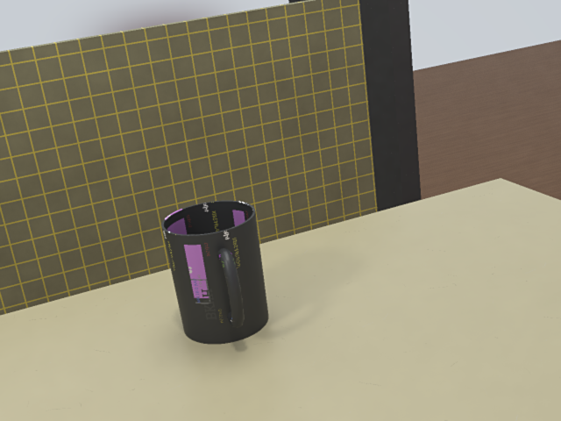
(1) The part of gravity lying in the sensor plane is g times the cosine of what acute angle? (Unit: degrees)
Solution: 20°
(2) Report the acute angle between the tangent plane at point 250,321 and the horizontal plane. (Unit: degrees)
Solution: 89°
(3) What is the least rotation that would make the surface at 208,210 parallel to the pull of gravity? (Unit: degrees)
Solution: 1°
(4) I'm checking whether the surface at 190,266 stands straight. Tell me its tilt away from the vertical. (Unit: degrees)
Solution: 1°
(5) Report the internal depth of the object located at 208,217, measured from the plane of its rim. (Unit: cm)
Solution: 9.4 centimetres
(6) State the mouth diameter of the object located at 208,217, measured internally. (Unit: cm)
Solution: 7.5 centimetres
